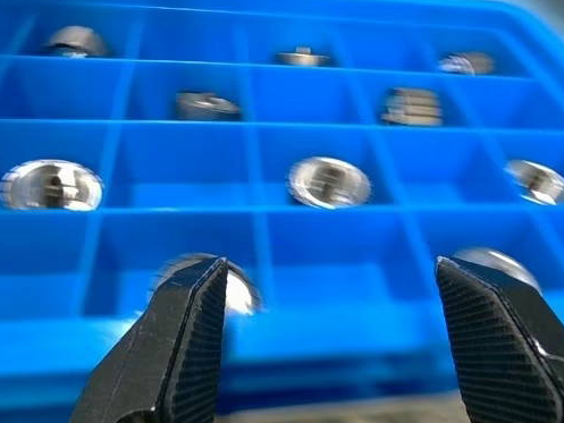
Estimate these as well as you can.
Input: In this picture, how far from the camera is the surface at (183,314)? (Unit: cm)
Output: 7.3
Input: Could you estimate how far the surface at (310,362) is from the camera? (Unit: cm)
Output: 11.2
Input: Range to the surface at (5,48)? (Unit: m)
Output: 0.241
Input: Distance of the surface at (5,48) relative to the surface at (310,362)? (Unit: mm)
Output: 239
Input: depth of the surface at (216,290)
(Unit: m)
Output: 0.091
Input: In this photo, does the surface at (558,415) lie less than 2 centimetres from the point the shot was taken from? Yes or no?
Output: no
